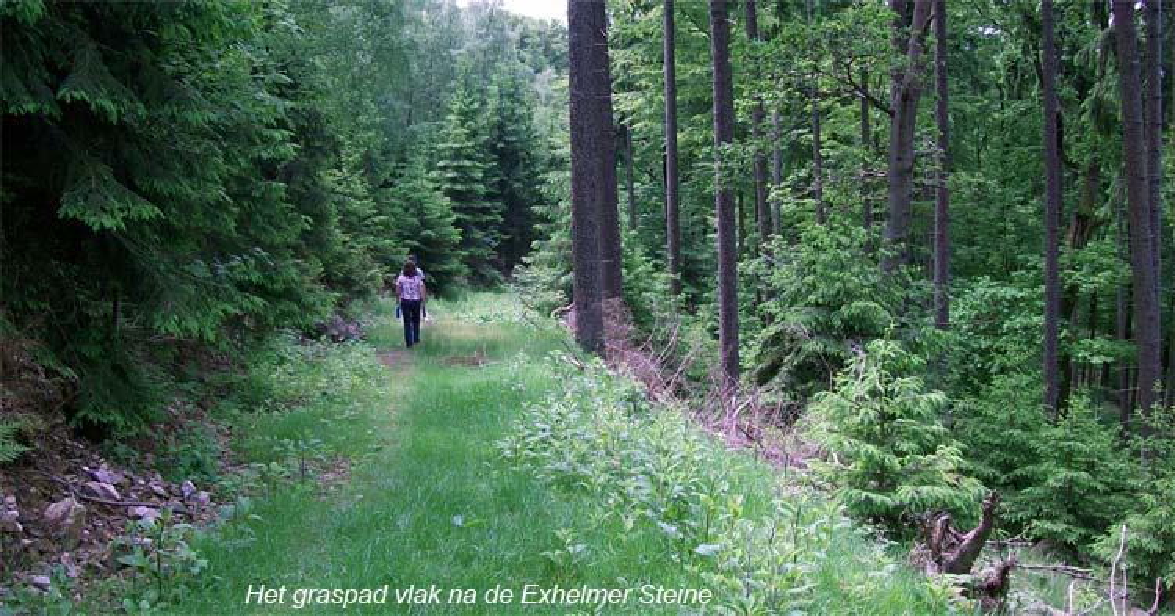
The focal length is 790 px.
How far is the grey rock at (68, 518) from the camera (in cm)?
473.8
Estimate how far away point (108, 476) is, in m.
5.543
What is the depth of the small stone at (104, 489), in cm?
532.8
